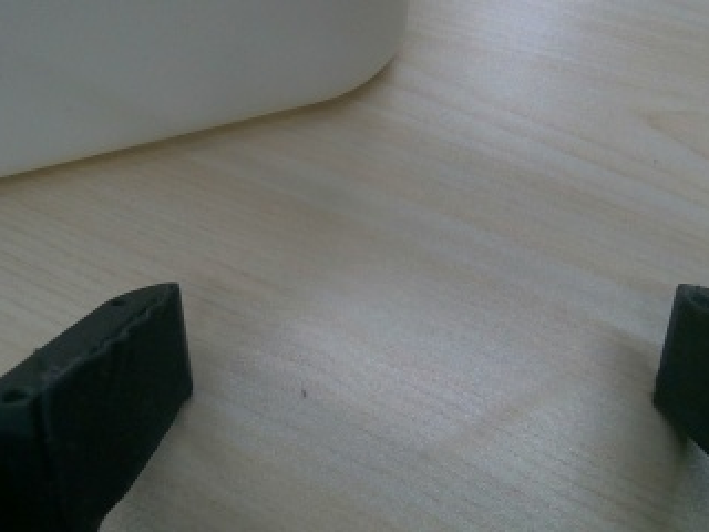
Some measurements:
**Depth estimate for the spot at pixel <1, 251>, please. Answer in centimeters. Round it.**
Around 12cm.

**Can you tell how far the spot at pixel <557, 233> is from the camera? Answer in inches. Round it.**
Around 4in.

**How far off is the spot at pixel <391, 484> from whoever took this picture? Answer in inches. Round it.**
Around 4in.

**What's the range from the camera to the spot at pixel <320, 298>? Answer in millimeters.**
Around 107mm.

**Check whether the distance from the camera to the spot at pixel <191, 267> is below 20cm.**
Yes.

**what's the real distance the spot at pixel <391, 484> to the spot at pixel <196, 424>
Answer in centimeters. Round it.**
Around 4cm.

